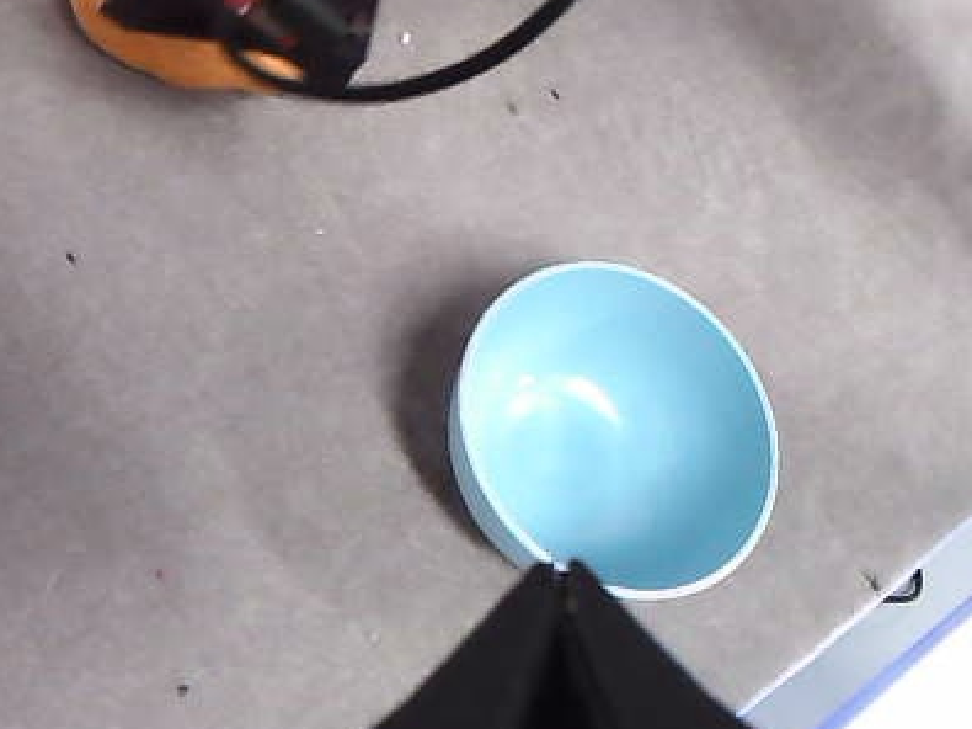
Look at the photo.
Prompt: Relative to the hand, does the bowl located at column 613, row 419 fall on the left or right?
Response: Right.

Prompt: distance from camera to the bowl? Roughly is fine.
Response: ~431 millimetres.

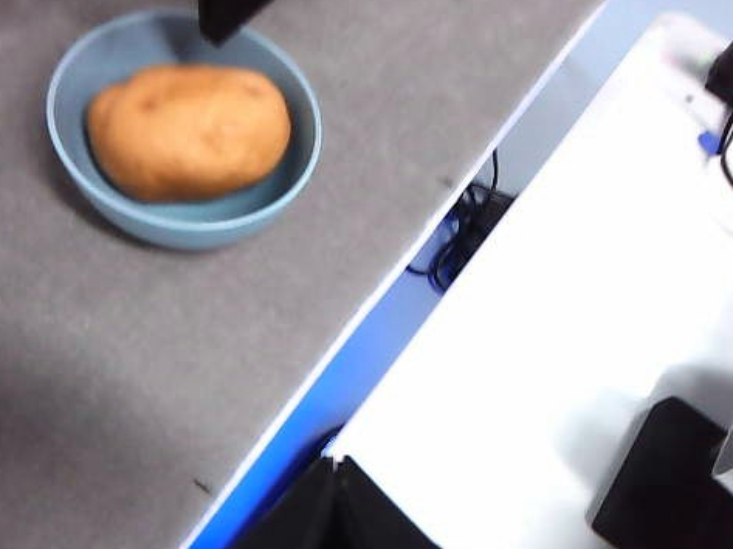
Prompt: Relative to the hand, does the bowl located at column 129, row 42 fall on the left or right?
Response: Left.

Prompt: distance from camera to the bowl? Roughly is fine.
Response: ~337 millimetres.

